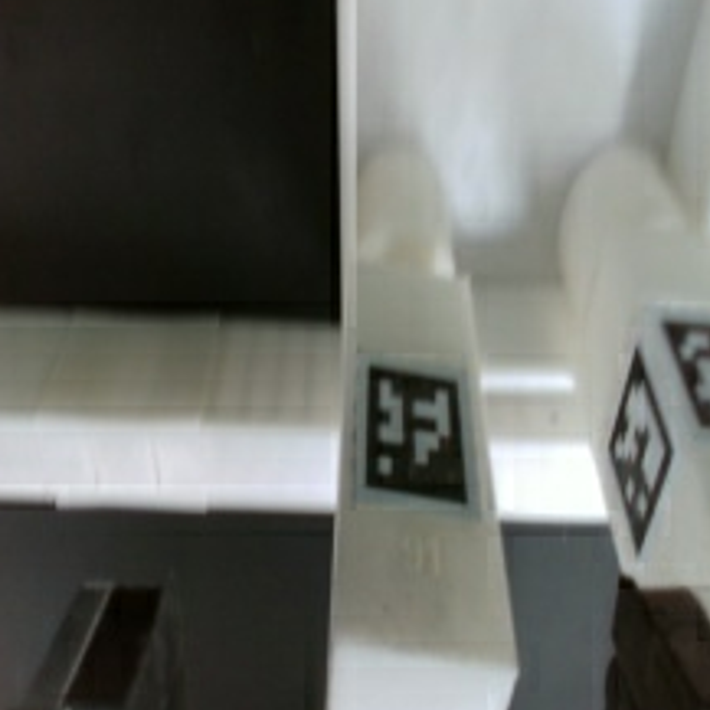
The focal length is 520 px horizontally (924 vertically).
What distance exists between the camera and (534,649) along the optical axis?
25.3cm

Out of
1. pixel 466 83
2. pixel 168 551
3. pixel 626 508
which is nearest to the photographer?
pixel 626 508

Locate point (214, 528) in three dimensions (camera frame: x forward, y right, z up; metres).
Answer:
(0.223, -0.060, -0.042)

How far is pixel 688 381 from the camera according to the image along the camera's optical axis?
0.114m

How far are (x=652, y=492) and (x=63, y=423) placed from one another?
164 mm

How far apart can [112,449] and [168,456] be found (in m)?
0.017

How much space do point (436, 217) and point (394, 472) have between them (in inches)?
2.26

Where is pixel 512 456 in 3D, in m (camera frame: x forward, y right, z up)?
(0.165, 0.050, -0.018)

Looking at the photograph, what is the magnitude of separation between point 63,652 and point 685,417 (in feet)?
0.387

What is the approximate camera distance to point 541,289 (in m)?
0.175

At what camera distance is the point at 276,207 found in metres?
0.168

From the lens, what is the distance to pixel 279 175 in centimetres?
16.4

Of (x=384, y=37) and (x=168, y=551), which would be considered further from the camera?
(x=168, y=551)

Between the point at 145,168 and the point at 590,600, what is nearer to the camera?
the point at 145,168

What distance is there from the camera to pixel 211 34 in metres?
0.149

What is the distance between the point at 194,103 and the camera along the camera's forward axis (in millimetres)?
156

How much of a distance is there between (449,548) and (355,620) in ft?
0.065

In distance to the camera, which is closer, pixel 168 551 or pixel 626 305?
pixel 626 305

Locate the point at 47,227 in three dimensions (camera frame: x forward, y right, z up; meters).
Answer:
(0.172, -0.101, 0.024)

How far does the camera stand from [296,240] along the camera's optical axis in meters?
0.172

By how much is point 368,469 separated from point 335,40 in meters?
0.079

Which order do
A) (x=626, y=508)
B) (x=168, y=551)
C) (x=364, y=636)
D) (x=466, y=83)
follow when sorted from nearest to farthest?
(x=364, y=636)
(x=626, y=508)
(x=466, y=83)
(x=168, y=551)

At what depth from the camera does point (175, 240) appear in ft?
0.566
